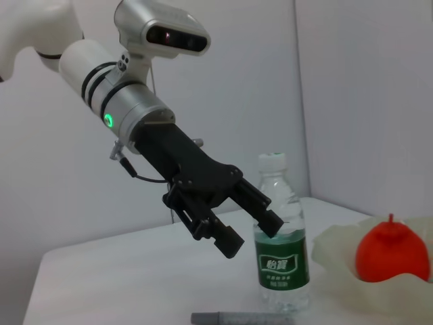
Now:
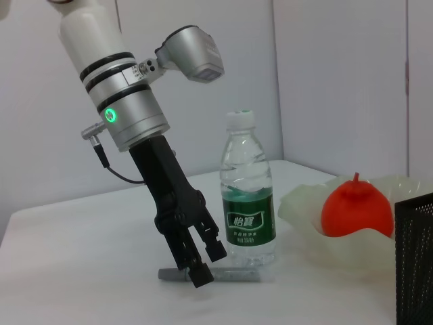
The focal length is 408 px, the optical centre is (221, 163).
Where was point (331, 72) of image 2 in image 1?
[359, 110]
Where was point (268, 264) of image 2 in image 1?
[302, 309]
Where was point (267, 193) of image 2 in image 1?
[300, 235]
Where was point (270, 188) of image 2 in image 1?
[303, 230]
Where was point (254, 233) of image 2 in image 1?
[287, 277]
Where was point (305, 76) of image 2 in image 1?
[332, 114]
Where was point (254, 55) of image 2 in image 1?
[280, 95]
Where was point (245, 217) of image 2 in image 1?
[278, 260]
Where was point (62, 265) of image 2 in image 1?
[95, 307]
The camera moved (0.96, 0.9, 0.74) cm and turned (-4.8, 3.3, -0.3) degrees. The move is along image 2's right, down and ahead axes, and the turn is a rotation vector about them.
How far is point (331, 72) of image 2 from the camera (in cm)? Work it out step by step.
Same point in image 1: (359, 110)
Lens distortion: small
Corrected for the turn = (359, 110) rotated by (4.8, -3.3, 0.3) degrees = (335, 77)
Disparity in y = 77 − 72 = 5 px, too small to triangulate
Depth by eye ≈ 76.7 cm
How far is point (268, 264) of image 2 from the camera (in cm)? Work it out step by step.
Same point in image 1: (302, 309)
Lens distortion: small
Corrected for the turn = (302, 309) rotated by (4.8, -3.3, 0.3) degrees = (275, 271)
Disparity in x = 275 − 268 = 7 px, too small to triangulate
Depth by eye ≈ 47.8 cm
